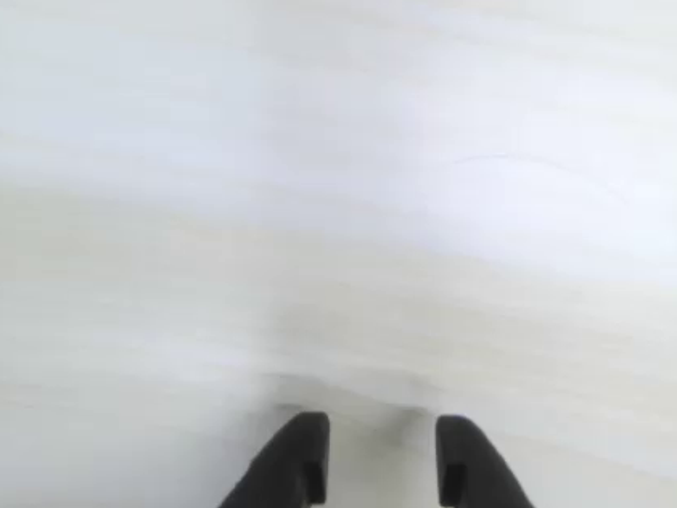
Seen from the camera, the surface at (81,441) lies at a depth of 127 millimeters.
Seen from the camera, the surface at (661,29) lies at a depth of 134 millimeters.
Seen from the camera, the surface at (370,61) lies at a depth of 131 millimeters.
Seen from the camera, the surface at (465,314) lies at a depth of 132 millimeters.
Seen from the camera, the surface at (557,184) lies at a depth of 133 millimeters.
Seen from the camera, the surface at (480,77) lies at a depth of 132 millimeters.
